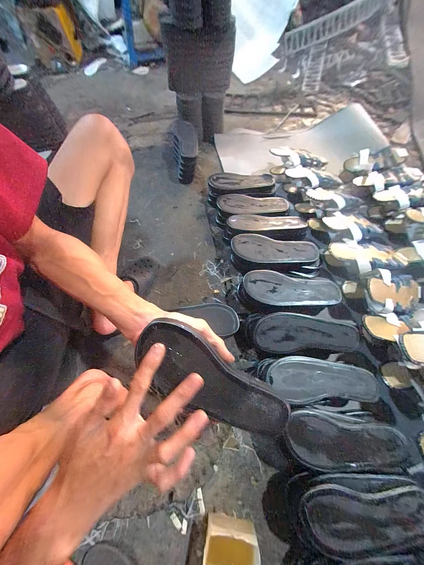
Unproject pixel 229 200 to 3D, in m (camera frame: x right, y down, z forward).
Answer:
(0.060, -0.287, 0.663)

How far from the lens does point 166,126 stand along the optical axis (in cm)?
98.1

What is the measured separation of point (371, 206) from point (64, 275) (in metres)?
0.934

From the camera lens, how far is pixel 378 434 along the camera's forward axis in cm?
36.8

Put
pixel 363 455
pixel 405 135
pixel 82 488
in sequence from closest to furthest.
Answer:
1. pixel 82 488
2. pixel 363 455
3. pixel 405 135

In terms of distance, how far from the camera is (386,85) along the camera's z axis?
0.985m

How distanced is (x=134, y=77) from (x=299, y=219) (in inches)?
62.37

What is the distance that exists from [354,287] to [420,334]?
172 mm

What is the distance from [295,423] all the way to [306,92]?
5.080ft

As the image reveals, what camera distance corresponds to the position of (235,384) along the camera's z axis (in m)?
0.256

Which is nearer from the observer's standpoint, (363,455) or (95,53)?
(363,455)

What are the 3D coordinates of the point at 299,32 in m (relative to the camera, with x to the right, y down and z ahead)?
(0.473, -1.347, 1.020)

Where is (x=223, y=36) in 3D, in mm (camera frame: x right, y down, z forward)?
(41, -880, 678)

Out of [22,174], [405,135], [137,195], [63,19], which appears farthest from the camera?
[63,19]

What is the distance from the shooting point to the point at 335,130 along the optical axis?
2.835 feet

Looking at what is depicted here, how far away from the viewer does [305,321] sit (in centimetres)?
46.1

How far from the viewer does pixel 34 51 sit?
137.1 cm

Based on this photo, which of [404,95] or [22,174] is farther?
[404,95]

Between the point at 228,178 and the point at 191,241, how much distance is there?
0.280 meters

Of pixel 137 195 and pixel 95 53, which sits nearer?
pixel 137 195

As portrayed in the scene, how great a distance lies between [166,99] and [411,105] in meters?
1.263

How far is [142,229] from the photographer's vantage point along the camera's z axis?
69.6 cm

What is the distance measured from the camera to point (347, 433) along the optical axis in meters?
0.371
